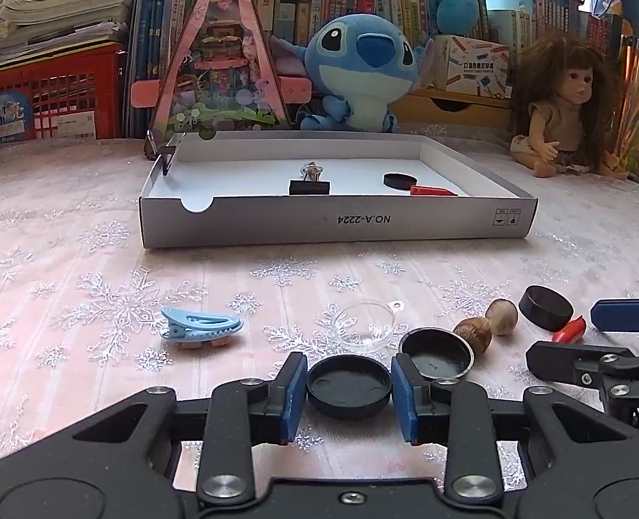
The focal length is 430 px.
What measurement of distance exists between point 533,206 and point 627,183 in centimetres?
40.0

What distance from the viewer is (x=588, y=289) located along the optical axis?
0.261 m

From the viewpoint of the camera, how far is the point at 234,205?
262mm

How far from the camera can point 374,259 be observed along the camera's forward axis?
274 millimetres

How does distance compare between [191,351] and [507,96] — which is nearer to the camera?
[191,351]

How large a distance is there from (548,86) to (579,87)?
0.051 metres

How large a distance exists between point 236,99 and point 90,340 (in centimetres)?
37.6

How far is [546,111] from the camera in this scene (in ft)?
1.851

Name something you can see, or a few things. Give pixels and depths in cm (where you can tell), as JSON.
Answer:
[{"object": "clear plastic dome", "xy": [365, 326]}, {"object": "blue hair clip", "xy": [201, 327], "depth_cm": 18.8}, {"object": "red crayon", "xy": [570, 330], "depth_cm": 19.8}, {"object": "black puck", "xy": [545, 307], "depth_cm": 21.6}, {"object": "grey cardboard tray", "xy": [338, 226], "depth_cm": 28.5}, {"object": "black round lid", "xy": [350, 387], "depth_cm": 15.9}]

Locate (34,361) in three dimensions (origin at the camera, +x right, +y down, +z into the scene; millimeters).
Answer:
(-134, 47, 162)

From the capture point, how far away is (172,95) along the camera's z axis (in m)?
0.457

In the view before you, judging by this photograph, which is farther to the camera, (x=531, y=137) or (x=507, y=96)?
(x=507, y=96)

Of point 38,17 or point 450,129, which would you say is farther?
point 450,129

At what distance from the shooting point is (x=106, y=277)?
23.2cm

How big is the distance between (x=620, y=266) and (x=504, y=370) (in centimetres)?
20.6

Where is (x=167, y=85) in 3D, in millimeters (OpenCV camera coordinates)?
(-178, -200, 442)

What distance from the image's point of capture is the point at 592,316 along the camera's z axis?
211 mm

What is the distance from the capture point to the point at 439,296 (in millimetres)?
242
